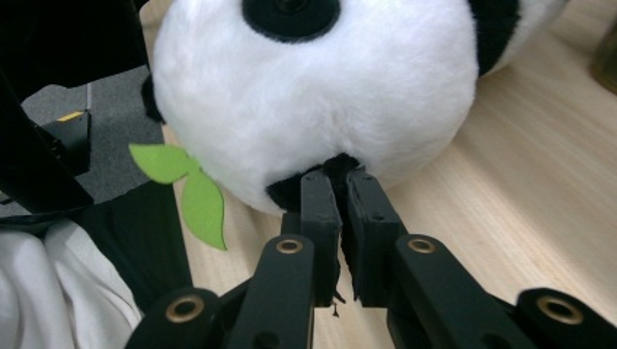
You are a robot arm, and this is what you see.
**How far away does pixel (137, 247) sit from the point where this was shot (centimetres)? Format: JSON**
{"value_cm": 25.5}

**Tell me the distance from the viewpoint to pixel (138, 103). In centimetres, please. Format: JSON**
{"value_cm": 121.9}

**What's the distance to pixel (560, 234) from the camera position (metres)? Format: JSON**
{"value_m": 0.142}

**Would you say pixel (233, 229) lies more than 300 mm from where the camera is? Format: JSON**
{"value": false}

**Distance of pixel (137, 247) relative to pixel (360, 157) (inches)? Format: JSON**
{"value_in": 9.1}

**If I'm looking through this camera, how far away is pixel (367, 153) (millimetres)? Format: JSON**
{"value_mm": 95}

